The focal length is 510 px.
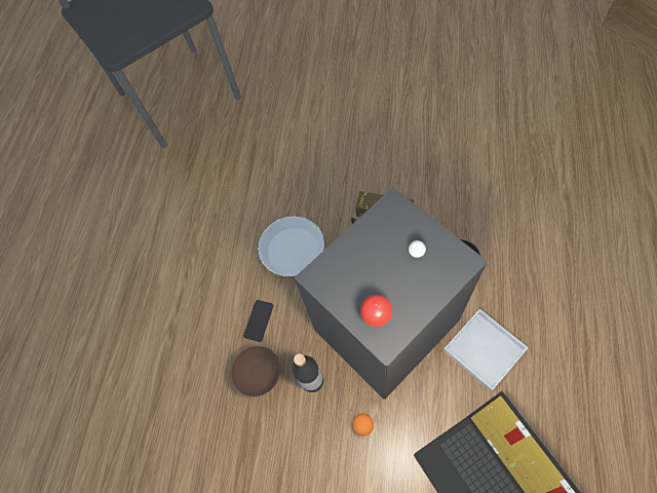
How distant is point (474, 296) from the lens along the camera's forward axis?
1734 mm

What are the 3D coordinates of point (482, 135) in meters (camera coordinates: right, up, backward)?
(0.612, 0.442, -2.016)

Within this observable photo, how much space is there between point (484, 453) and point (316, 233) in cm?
90.5

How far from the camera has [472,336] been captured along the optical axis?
1.673 m

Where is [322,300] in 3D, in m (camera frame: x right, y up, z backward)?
(-0.014, -0.134, -1.263)

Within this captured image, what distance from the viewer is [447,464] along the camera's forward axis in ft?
4.943

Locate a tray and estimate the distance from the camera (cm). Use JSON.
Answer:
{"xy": [485, 349], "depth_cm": 165.1}

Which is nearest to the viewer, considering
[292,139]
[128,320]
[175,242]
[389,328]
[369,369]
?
[389,328]

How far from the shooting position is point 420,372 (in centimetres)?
164.1

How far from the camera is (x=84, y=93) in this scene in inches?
90.77

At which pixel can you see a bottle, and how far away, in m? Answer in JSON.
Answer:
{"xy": [307, 373], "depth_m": 1.455}

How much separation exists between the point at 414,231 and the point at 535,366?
672mm

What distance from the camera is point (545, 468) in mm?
1364

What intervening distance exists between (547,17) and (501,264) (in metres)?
1.233

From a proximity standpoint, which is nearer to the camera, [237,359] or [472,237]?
[237,359]

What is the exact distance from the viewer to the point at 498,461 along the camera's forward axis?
1498 mm

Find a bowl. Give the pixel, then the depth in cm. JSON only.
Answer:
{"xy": [256, 371], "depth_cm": 168.6}

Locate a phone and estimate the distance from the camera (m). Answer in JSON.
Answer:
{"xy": [258, 320], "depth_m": 1.756}

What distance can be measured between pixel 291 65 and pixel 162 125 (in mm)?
623

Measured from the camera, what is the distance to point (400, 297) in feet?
4.096

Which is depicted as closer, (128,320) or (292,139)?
(128,320)
